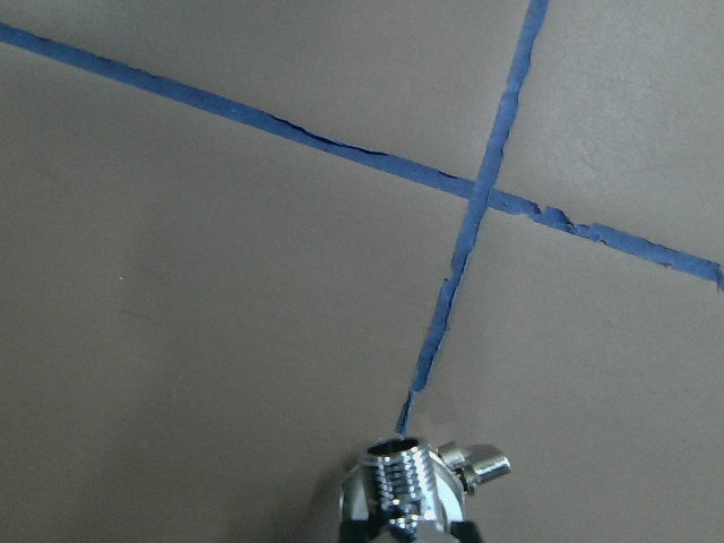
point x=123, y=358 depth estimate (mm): 253
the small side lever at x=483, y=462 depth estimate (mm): 248
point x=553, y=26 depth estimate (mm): 282
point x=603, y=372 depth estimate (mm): 256
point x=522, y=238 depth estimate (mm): 264
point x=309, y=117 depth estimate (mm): 272
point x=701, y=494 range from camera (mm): 248
